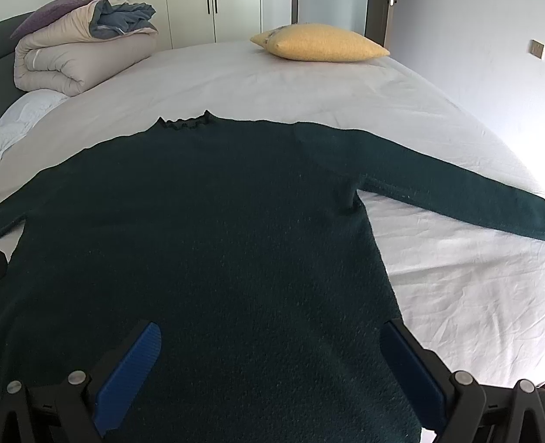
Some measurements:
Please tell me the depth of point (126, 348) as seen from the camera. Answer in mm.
77 mm
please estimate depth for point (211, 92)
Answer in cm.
57.5 cm
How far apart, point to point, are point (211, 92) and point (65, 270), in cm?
51.9 cm
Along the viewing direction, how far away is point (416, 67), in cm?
158.2 cm
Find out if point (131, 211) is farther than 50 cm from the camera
no
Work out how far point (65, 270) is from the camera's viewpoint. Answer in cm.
20.2 cm
